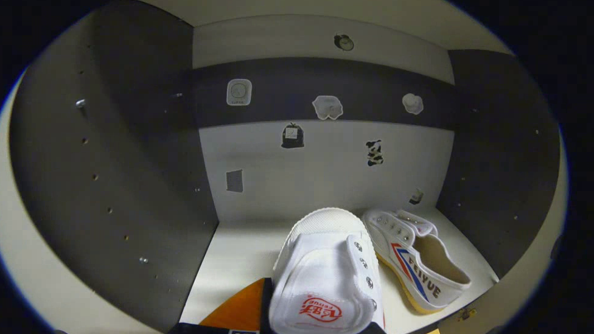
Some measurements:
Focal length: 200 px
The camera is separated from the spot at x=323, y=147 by 31.6cm.
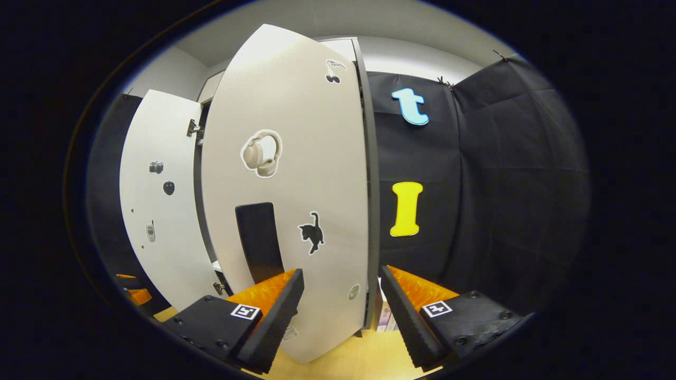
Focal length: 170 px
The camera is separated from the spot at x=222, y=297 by 37.2cm.
